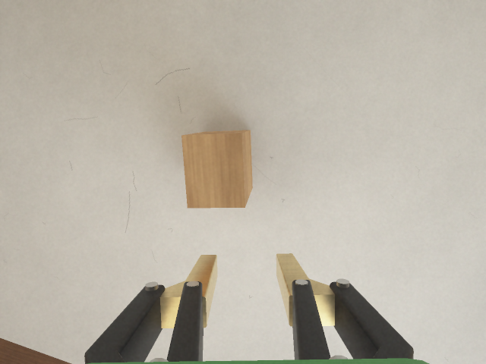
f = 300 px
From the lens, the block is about 16 centimetres away.
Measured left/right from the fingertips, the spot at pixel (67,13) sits 12 centimetres to the left.
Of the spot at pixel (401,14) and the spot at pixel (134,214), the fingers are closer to the spot at pixel (134,214).
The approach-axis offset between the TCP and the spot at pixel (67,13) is 7 centimetres.
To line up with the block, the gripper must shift left.
